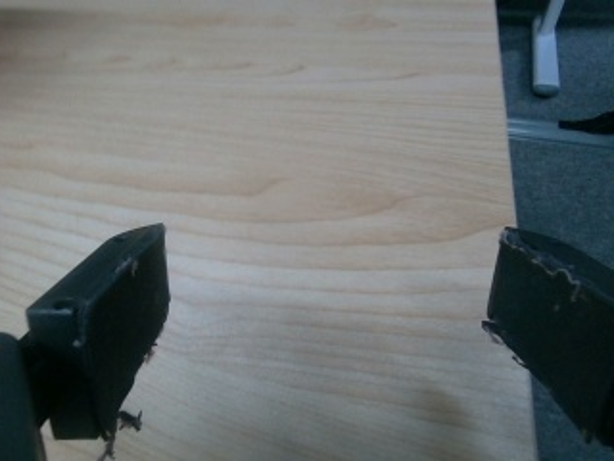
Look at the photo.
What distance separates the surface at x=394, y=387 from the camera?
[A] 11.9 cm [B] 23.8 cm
[A] 11.9 cm
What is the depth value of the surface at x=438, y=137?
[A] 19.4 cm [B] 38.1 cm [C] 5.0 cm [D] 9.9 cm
[A] 19.4 cm
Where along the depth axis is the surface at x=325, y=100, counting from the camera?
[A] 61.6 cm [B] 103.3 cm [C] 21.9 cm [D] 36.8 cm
[C] 21.9 cm
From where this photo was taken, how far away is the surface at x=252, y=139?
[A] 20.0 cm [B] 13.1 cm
[A] 20.0 cm
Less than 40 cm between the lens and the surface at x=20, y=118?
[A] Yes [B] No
[A] Yes
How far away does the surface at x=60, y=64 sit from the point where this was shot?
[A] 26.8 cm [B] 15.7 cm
[A] 26.8 cm
